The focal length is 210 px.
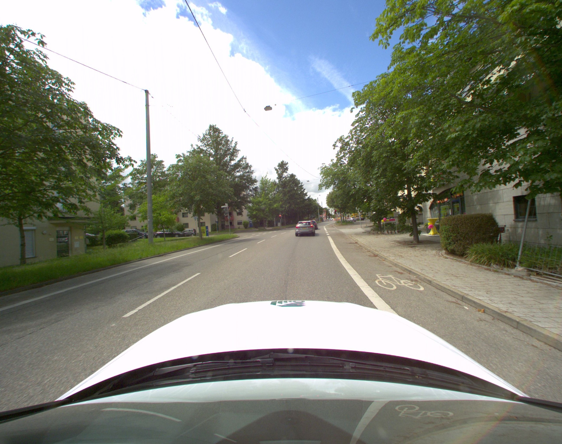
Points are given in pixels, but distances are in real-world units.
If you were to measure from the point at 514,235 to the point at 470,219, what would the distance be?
2.51m

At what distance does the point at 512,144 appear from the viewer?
4.62 m

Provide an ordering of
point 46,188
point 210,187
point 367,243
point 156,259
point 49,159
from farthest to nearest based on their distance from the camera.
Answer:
1. point 210,187
2. point 367,243
3. point 156,259
4. point 46,188
5. point 49,159

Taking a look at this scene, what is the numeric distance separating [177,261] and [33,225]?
45.9 feet

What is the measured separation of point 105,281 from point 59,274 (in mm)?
2490

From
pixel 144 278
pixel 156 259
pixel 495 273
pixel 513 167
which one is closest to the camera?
pixel 513 167

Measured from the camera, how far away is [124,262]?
9945mm

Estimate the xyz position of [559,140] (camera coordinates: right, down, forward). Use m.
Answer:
(5.69, -1.65, 4.36)

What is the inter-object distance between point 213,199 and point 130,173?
6.46 m

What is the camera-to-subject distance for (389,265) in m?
6.96

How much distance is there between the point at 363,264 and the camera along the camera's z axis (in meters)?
7.14

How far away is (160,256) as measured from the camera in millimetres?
12181

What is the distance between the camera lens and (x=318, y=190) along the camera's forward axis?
2158cm

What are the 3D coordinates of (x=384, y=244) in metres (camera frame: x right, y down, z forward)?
(5.63, 1.30, 11.86)

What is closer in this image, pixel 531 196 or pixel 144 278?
pixel 531 196

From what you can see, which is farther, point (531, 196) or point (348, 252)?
point (348, 252)

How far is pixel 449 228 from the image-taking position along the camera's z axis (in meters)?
7.59

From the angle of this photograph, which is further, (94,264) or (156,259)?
(156,259)

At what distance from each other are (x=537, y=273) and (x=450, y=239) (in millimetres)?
3223

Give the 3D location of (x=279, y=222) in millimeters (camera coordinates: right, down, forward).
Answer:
(-1616, 566, 58476)

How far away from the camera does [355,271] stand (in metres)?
6.24

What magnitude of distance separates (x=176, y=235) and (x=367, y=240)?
28.1 m

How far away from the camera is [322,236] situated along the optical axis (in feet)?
62.0
